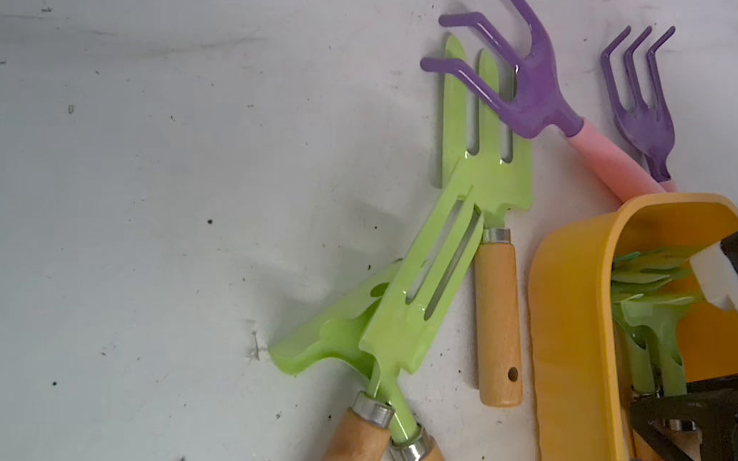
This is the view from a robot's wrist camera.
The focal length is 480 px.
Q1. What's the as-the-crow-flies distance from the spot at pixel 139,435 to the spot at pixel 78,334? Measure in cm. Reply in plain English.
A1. Measured point to point, the spot at pixel 139,435 and the spot at pixel 78,334 are 4.2 centimetres apart.

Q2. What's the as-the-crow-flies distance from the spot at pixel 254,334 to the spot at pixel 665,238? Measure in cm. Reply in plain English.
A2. Measured point to point, the spot at pixel 254,334 and the spot at pixel 665,238 are 26.6 centimetres apart.

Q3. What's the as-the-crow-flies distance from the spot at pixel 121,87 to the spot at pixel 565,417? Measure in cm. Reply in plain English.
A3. Measured point to point, the spot at pixel 121,87 and the spot at pixel 565,417 are 25.6 centimetres apart.

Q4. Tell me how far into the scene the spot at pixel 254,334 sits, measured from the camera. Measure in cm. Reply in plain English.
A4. From the lens, the spot at pixel 254,334 is about 21.3 centimetres away.

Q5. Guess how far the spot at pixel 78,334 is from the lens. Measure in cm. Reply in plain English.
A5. Along the camera's viewing axis, the spot at pixel 78,334 is 18.3 centimetres out.

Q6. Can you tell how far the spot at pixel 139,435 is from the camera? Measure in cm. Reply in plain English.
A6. The spot at pixel 139,435 has a depth from the camera of 19.1 centimetres.

